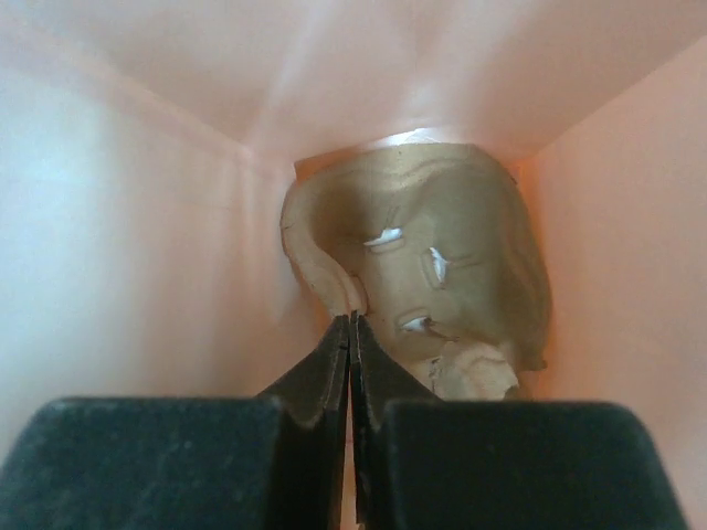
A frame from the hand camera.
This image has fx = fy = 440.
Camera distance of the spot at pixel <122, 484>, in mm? roughly 30 mm
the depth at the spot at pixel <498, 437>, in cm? roughly 3.2 cm
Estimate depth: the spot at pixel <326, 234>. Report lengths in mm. roughly 204 mm
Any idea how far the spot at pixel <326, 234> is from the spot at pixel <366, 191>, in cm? roughly 2.7 cm
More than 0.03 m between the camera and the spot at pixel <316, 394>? yes
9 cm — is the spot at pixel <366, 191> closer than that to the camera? no
